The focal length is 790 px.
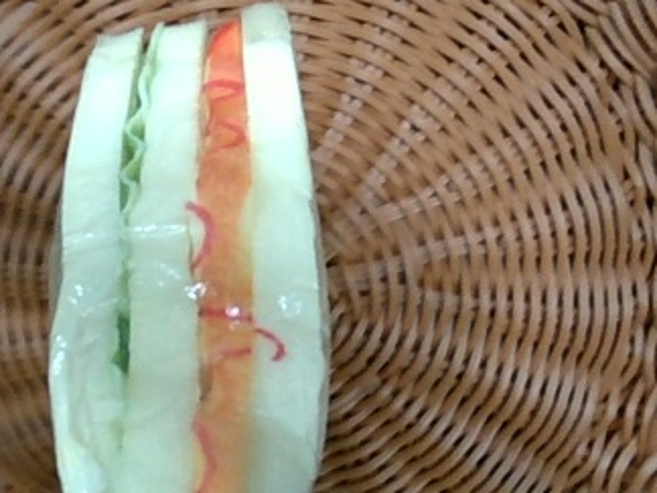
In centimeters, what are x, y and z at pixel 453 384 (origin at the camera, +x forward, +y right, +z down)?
(23.4, 3.6, 4.0)

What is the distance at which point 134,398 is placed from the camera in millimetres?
129

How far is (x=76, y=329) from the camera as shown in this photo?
0.438ft

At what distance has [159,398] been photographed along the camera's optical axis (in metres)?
0.129

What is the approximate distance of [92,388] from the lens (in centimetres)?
13.0

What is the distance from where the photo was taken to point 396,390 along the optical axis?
0.235 metres

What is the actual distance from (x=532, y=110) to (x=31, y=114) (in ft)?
0.458

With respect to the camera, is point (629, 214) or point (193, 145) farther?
point (629, 214)

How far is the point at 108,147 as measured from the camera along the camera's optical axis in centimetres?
14.8

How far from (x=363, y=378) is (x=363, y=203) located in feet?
0.168

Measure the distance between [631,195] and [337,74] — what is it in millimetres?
89

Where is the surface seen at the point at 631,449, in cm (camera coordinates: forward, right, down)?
(23.4, 8.6, 5.8)

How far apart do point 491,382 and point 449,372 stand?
0.041 ft

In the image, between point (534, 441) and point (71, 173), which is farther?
point (534, 441)

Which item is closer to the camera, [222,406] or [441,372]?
[222,406]

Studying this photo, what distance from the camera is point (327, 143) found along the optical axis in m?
0.220

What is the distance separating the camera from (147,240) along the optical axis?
0.457 ft

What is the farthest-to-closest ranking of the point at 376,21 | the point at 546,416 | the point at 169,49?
1. the point at 546,416
2. the point at 376,21
3. the point at 169,49

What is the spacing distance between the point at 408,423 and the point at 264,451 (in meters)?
0.113

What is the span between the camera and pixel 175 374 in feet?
0.430

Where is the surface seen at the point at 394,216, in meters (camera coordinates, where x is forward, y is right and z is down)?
(0.225, 0.018, -0.009)

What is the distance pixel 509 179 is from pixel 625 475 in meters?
0.091

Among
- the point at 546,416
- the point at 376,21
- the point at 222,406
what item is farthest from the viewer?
the point at 546,416
